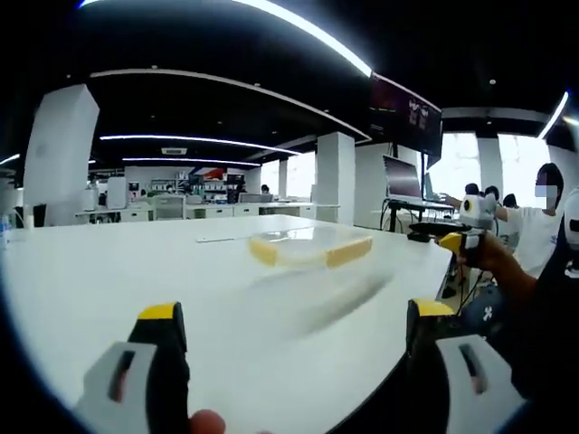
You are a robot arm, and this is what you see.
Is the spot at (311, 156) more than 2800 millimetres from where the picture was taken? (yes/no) yes
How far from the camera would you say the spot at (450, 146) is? 3220 millimetres
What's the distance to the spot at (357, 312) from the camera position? 216 millimetres
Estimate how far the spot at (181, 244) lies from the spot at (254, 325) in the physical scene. 428 millimetres
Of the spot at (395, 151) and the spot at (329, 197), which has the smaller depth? the spot at (395, 151)
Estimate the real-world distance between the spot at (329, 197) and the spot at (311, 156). 1712 millimetres
